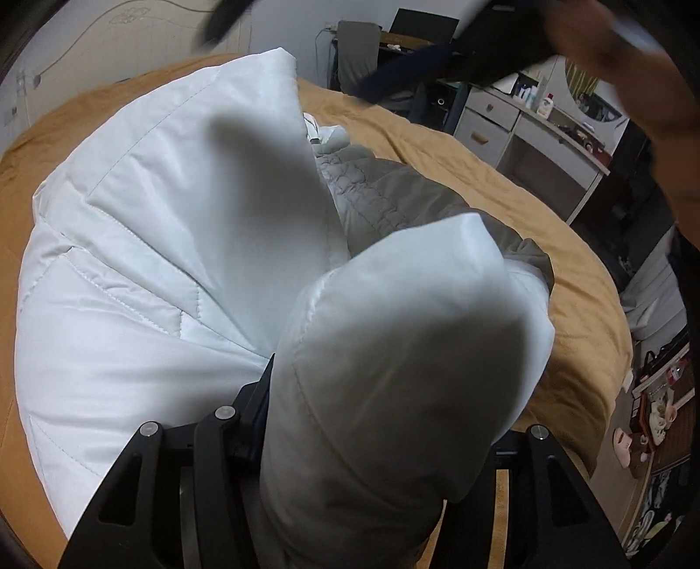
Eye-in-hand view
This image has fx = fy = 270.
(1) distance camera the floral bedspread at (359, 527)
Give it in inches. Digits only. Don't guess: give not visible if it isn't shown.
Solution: not visible
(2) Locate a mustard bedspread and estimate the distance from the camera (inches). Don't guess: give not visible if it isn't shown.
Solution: (437, 145), 20.1 in
